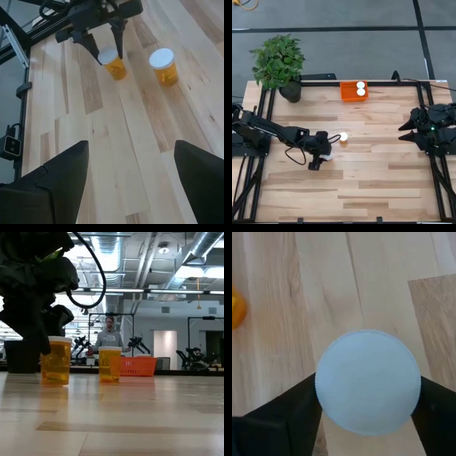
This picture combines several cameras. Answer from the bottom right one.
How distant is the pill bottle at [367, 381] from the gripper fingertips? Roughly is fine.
around 3 centimeters
